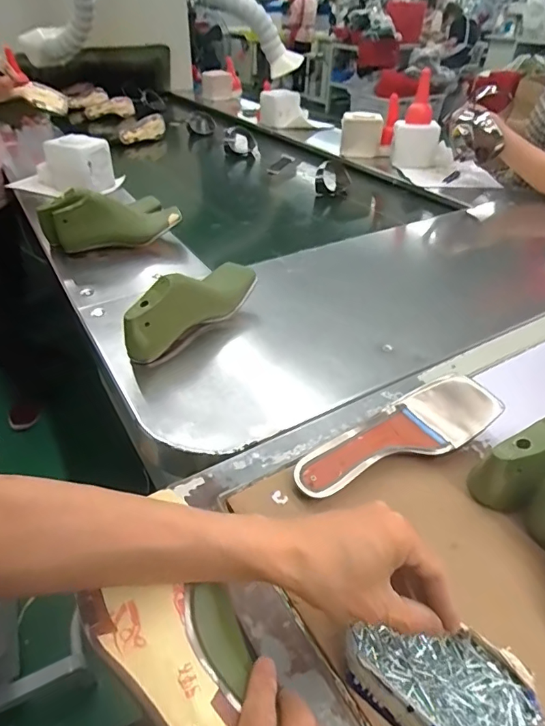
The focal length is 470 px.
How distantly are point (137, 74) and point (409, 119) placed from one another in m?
1.48

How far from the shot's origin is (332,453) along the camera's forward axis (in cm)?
47.6

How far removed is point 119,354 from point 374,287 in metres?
0.46

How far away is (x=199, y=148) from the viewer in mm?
1980

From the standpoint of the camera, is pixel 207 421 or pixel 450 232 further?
pixel 450 232

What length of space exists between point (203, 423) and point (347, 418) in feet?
0.56

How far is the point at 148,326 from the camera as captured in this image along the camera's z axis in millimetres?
600

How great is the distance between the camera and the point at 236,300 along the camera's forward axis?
714mm

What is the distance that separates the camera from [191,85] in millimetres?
2490

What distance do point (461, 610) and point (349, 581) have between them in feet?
0.53

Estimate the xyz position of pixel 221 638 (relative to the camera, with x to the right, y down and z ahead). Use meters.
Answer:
(-0.034, 0.180, 0.305)

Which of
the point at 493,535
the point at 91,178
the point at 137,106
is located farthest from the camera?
the point at 137,106

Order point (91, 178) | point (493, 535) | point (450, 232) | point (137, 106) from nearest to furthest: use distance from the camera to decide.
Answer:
point (493, 535) < point (91, 178) < point (450, 232) < point (137, 106)

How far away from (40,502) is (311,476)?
265mm

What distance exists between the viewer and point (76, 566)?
267 millimetres

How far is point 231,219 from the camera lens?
3.881 feet

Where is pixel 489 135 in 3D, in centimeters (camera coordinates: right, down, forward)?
(55.7, -58.4, 119.5)

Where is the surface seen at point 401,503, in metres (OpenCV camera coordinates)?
(0.122, 0.133, 0.442)

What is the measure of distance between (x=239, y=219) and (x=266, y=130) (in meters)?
0.84

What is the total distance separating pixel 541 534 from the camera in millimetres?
416

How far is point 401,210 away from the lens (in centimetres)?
138.5

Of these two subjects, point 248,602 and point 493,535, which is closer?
point 248,602

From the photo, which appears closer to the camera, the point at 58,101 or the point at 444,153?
the point at 58,101
